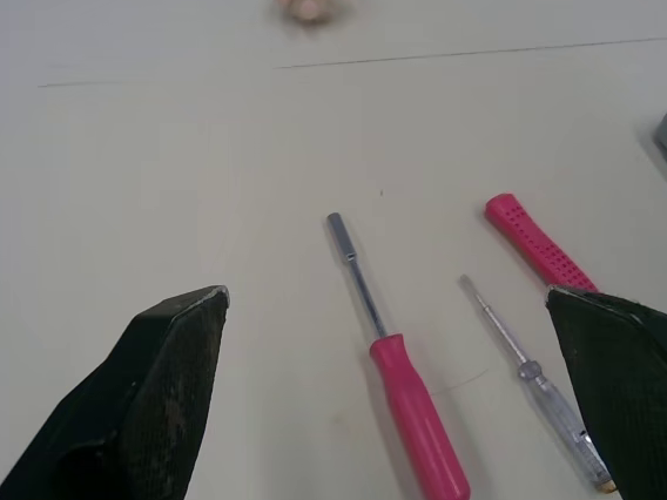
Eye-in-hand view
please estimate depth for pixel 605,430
about 7.9 cm

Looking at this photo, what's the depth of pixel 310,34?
about 40.3 cm

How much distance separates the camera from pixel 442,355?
about 25.9 cm

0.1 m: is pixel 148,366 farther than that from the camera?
no

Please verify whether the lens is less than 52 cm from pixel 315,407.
yes

